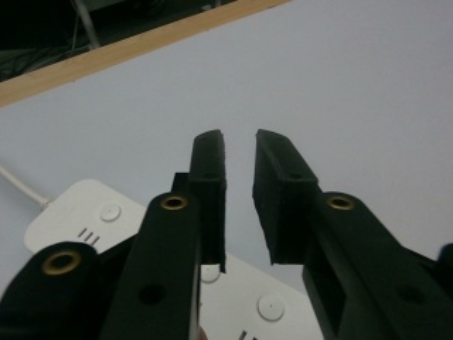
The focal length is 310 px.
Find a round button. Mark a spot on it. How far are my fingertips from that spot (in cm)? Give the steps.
Where the fingertips would meet: pixel (244, 175), depth ≈ 11.2 cm
Round button: pixel (272, 306), depth ≈ 17.4 cm
Forward = object depth − fingertip depth = 17.4 − 11.2 = 6.2 cm
Right of the fingertips ≈ 2.2 cm
Down from the fingertips ≈ 7.6 cm
Distance = √(forward² + right² + down²) = √(6.2² + 2.2² + 7.6²) = 10.1 cm
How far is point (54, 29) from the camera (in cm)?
152.5
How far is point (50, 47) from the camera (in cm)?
158.6
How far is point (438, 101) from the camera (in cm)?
32.5
